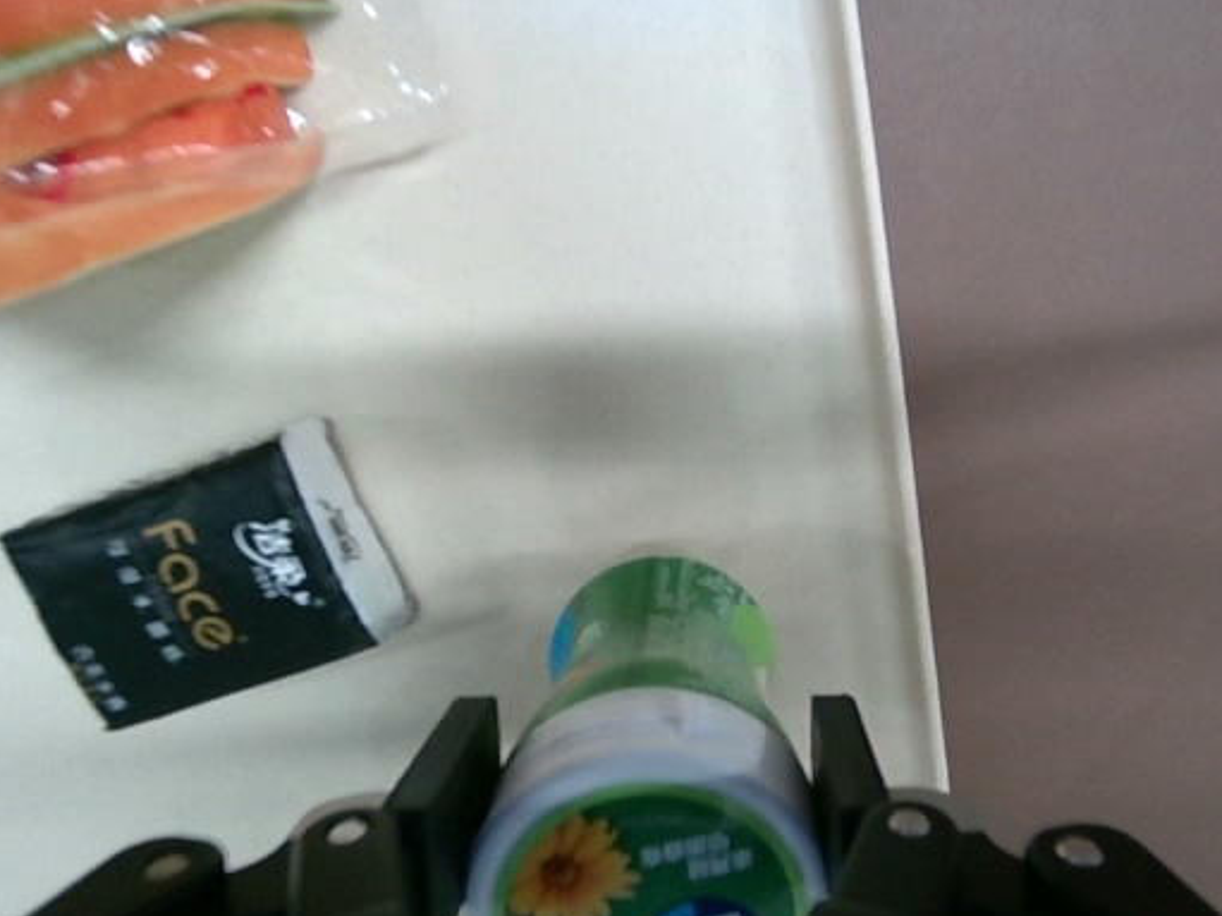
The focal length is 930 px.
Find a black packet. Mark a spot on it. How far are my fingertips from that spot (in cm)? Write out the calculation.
Where the fingertips would meet: pixel (660, 731), depth ≈ 15.5 cm
Black packet: pixel (206, 582), depth ≈ 21.1 cm
Forward = object depth − fingertip depth = 21.1 − 15.5 = 5.6 cm
Right of the fingertips ≈ -10.8 cm
Down from the fingertips ≈ -1.5 cm
Distance = √(forward² + right² + down²) = √(5.6² + (-10.8)² + (-1.5)²) = 12.3 cm
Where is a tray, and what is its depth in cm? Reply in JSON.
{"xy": [589, 331], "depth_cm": 22.1}
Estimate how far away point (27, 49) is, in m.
0.15
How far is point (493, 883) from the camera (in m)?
0.13
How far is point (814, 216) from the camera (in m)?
0.21
